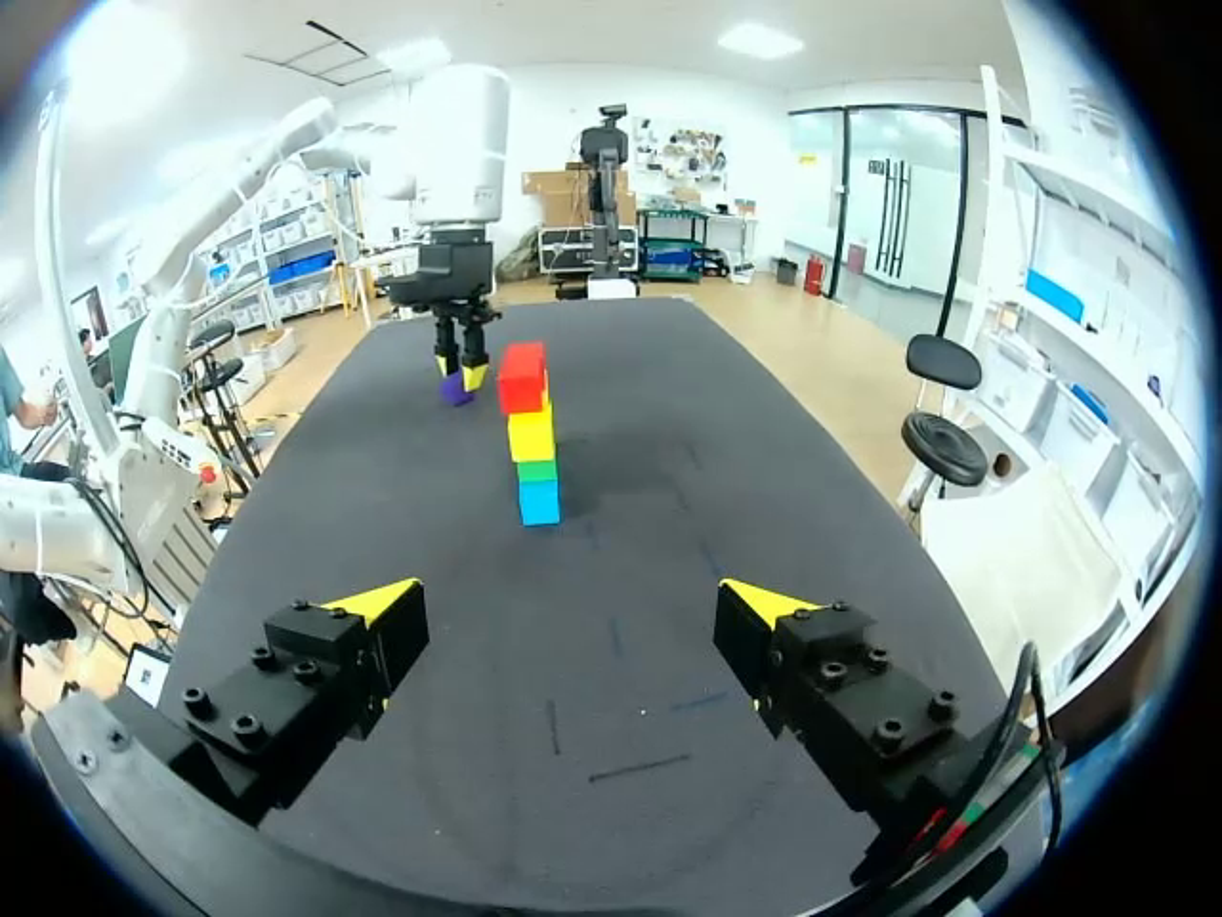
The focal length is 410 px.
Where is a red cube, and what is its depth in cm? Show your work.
Position in the image: (524, 363)
Endpoints: (497, 379), (545, 379)
Apparent size = 545 − 497 = 48 px
Physical size ≈ 3.3 cm
Distance = focal length × physical size / apparent size = 410 × 3.3 / 48 = 28.2 cm
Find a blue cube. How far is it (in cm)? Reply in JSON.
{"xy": [541, 495], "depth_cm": 30.9}
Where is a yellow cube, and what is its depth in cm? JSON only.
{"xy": [531, 440], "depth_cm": 28.5}
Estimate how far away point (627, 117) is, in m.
3.312
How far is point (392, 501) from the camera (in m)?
0.342
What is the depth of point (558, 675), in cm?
21.9
